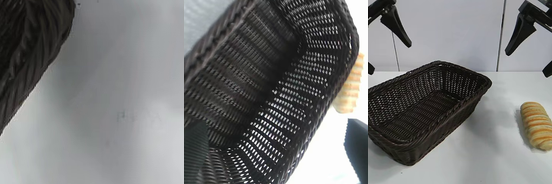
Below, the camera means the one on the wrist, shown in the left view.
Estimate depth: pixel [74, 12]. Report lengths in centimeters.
I'd say 36.8 cm.

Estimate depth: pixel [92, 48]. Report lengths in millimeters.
About 363 mm from the camera.

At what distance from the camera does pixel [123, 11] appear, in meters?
It's roughly 0.352 m from the lens.

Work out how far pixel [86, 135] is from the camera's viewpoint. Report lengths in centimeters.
It's roughly 36.9 cm from the lens.

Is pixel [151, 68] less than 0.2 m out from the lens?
No

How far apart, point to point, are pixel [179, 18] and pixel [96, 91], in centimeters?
About 8.5 cm.

